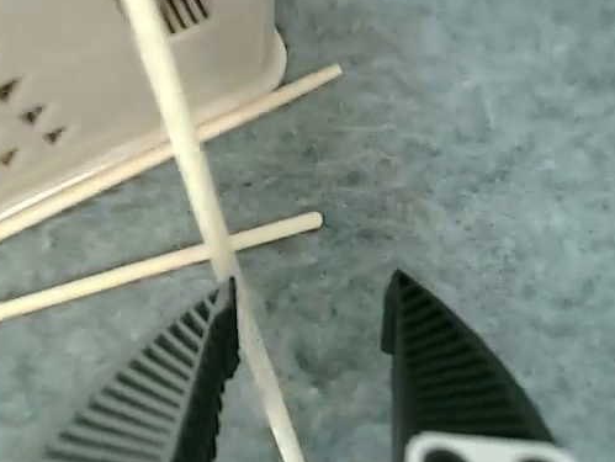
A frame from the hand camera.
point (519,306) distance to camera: 6.7 inches.
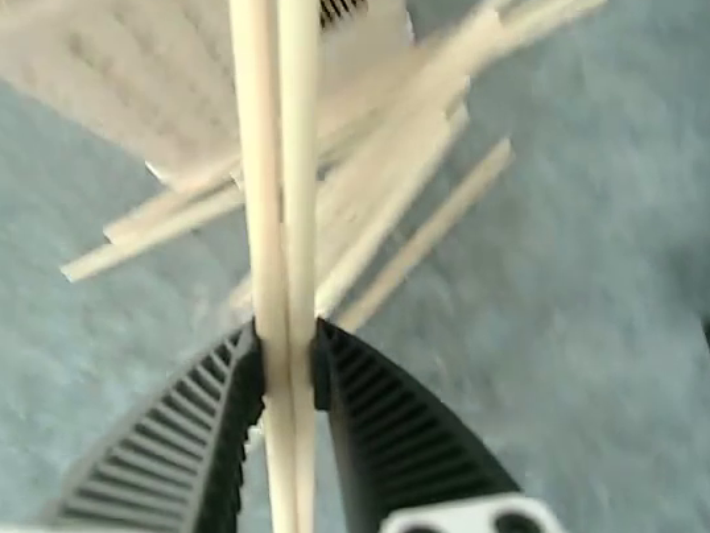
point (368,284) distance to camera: 10.9 inches.
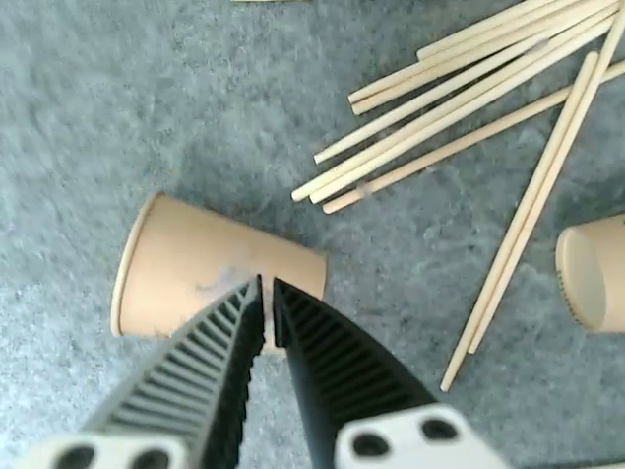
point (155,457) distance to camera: 2.8 inches.
